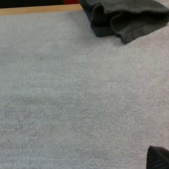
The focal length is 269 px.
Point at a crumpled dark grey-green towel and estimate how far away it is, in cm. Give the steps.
Location: (126, 18)
Opposite edges: (90, 22), (167, 22)
Span in the image = 167 - 90 = 77 px
Actual span ≈ 16.2 cm
Depth = focal length × actual span / span in the image = 269 × 16.2 / 77 = 56.6 cm
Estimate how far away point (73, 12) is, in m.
0.66
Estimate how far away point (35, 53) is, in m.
0.57
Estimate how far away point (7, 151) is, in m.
0.40
